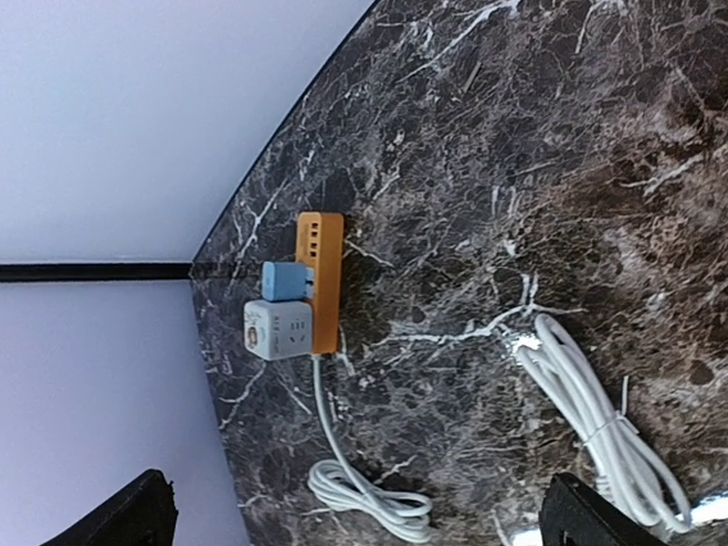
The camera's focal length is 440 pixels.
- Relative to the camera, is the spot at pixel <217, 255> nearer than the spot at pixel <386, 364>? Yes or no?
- No
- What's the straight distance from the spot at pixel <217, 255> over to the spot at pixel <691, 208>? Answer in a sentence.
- That's roughly 29.1 inches.
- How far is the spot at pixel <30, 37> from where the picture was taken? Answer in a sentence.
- I'd say 13.6 inches.
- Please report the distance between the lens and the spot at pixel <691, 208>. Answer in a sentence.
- The camera is 8.6 inches from the spot at pixel <691, 208>.
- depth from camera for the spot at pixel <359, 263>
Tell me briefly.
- Close to 18.3 inches.
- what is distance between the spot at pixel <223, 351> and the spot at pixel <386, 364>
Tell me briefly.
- Estimated: 17.4 inches.
